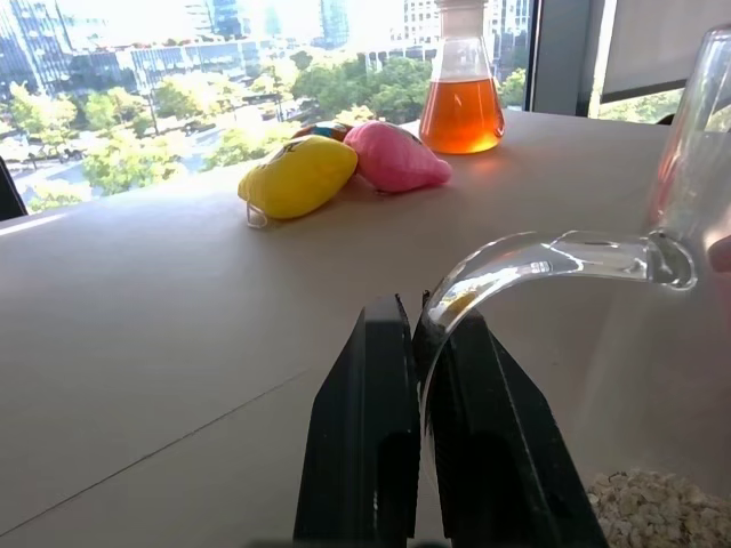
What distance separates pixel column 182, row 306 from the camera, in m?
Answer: 0.275 m
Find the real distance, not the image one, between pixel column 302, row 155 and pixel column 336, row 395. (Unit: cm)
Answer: 32.7 cm
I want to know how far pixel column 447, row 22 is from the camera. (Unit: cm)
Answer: 47.5 cm
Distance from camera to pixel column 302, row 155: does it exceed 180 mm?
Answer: yes
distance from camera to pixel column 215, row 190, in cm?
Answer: 48.0 cm
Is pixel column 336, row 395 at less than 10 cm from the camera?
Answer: yes
